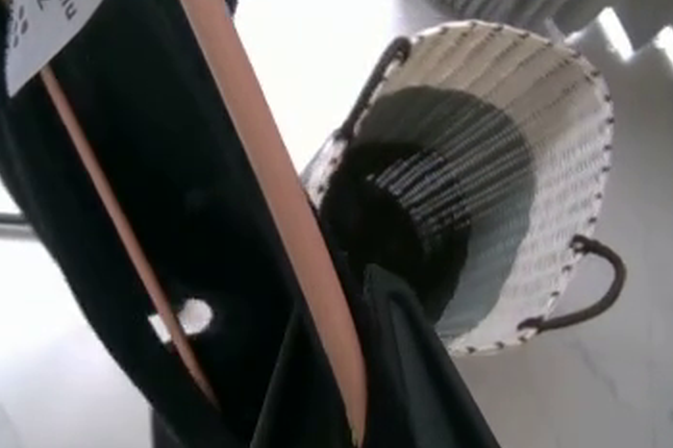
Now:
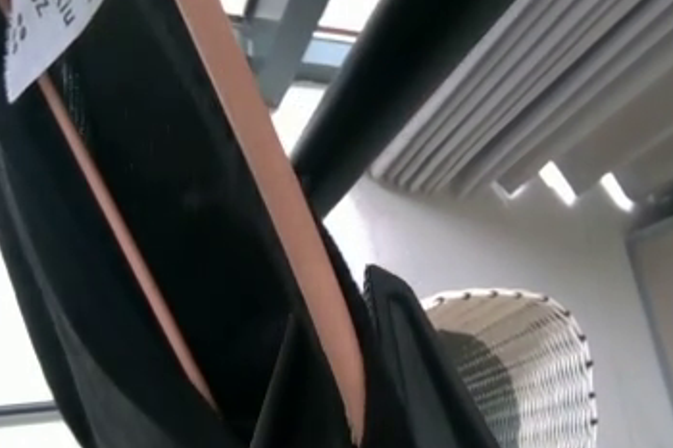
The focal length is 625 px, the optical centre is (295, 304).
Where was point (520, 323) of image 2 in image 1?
[550, 91]
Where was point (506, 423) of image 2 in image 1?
[521, 202]
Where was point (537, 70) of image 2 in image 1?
out of view
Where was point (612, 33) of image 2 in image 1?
out of view
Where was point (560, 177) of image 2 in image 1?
[618, 26]
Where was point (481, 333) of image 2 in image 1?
[509, 104]
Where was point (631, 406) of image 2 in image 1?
[653, 264]
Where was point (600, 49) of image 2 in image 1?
out of view
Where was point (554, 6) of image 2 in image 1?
out of view
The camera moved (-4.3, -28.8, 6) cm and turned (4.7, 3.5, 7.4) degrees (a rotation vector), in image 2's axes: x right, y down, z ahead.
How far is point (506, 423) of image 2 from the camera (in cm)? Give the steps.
Match in image 1: (521, 202)
Lens distortion: small
Without the rotation = (521, 202) rotated by (-4.7, -3.5, -7.4) degrees = (465, 231)
Shift in y = 231 − 423 = -192 px
Pixels from centre = 231 − 304 = -73 px
Depth = (focal length × move down − pixels from centre × move ahead) ÷ shift = (625 × (-28.8) − (-73) × 6) ÷ (-192) = (-18000 − (-438)) ÷ (-192) = -17562 ÷ (-192) = 91.5 cm
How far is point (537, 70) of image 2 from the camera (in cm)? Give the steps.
Match in image 1: out of view, so can't triangulate
Estimated depth ≈ 93.4 cm
